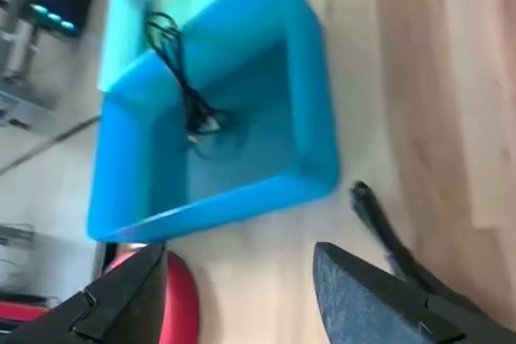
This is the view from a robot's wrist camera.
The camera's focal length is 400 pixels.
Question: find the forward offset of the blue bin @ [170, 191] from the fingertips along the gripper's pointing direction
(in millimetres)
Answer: 313 mm

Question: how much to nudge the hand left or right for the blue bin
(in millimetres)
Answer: Left: 46 mm

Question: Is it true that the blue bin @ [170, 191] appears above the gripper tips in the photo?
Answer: Yes

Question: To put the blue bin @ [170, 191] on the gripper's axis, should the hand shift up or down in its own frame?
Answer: Down

